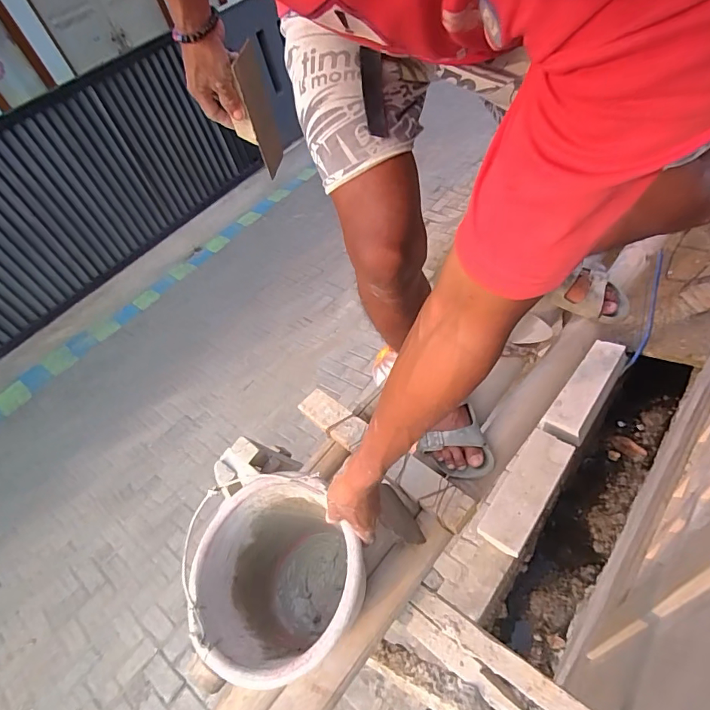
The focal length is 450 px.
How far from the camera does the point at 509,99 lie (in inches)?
19.27

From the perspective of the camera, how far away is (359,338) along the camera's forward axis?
9.214ft

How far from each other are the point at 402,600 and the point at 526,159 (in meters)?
0.641

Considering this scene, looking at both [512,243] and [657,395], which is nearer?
[512,243]

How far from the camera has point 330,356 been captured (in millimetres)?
2804

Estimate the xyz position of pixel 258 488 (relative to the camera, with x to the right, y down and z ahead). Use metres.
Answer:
(-0.142, 0.197, 0.657)

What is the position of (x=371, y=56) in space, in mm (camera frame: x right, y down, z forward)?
(17, -300, 447)

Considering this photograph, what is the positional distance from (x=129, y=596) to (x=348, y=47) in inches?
96.78

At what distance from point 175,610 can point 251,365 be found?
1.375 m

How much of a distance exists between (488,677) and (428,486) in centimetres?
27.4

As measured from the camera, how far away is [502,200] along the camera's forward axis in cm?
26.9

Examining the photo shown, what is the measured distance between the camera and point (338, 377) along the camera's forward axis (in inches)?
105.64

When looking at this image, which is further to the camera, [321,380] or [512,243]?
[321,380]

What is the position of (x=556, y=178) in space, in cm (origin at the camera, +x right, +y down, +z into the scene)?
(10.9, -9.6, 24.2)

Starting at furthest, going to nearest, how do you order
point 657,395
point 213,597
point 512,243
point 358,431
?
1. point 657,395
2. point 358,431
3. point 213,597
4. point 512,243

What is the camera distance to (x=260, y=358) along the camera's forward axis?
9.410ft

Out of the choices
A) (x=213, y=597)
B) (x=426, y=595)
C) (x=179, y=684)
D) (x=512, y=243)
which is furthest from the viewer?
(x=179, y=684)

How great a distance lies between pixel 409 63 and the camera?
1.546 ft

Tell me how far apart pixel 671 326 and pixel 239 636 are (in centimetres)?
244.9

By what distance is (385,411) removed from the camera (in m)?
0.433

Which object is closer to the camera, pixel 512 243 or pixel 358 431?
pixel 512 243

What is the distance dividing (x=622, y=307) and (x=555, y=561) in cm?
166.2

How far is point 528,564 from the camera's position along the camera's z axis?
2.116m
